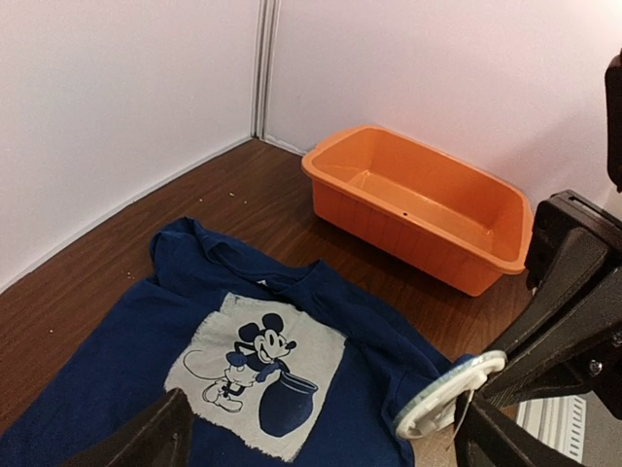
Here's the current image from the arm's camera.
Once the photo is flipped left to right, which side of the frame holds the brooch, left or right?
left
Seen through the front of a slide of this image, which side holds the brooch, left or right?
right
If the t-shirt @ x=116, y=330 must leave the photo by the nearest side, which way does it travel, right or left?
left
